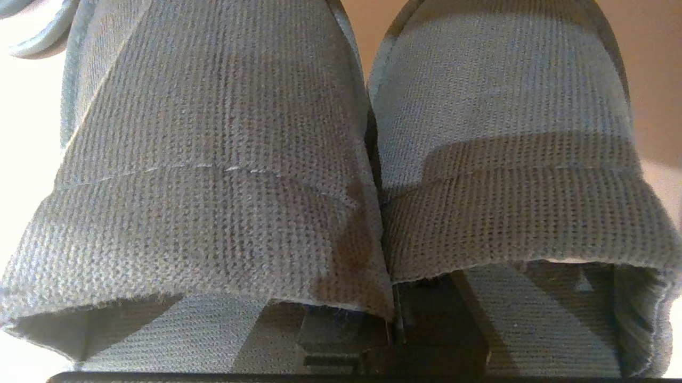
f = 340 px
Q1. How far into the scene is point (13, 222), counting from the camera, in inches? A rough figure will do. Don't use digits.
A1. Eleven inches.

